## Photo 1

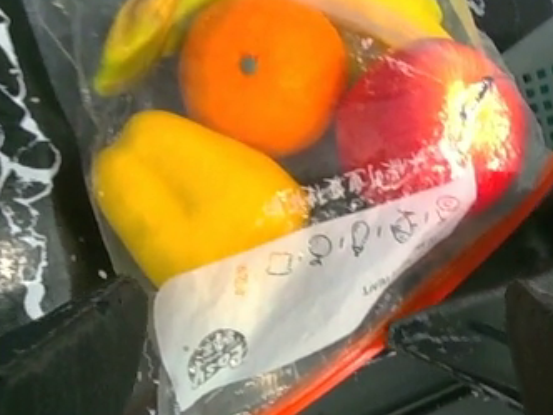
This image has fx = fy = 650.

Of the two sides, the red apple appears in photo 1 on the right.
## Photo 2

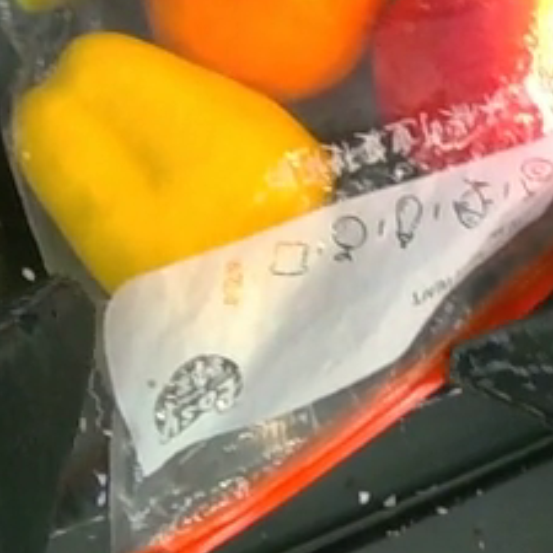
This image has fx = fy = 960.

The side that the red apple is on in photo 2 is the right.
